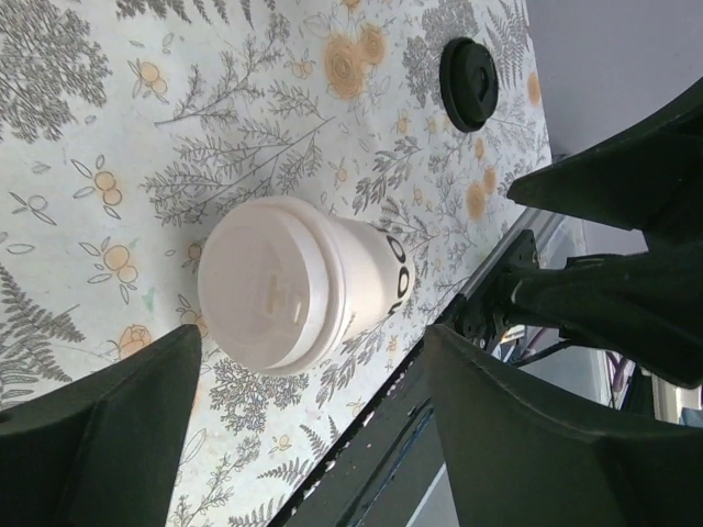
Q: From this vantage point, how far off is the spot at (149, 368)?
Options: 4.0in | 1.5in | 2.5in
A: 4.0in
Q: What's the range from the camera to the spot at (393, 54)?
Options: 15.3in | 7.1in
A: 15.3in
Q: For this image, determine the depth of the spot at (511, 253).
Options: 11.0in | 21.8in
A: 21.8in
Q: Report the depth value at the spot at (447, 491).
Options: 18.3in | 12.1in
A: 18.3in
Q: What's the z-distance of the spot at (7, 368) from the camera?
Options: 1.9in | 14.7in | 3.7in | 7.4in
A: 7.4in
